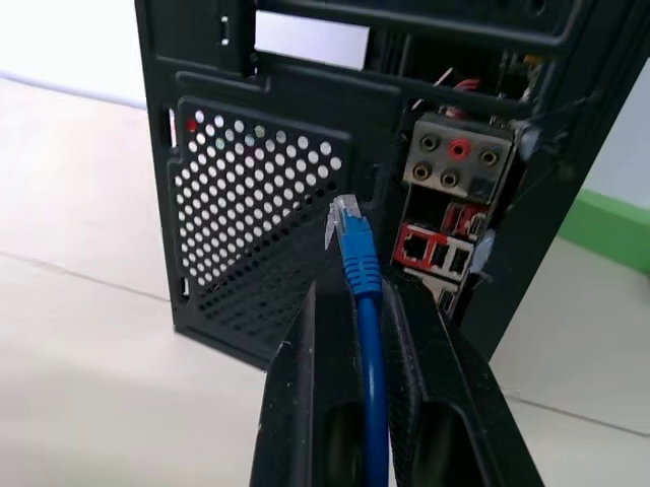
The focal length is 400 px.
> Tell me which of the point at 242,164 and the point at 473,28 is more distant from the lens. Tell me briefly.
The point at 242,164 is farther.
> i need the depth for the red-framed port seen at 417,247
Give it in inches. Roughly is fine. Tell me briefly.
It's about 7 in away.
> What is the distance between the camera and the point at 207,75? Give it in inches. Roughly is fine. Tell me briefly.
7 in or so.
> Tell me the distance from the viewpoint to the point at 184,260. Give it in inches. Roughly is fine. Tell me briefly.
Around 9 in.
> Given the point at 492,342 and the point at 537,235, return the one closer to the camera. Tell me briefly.
Going with the point at 537,235.
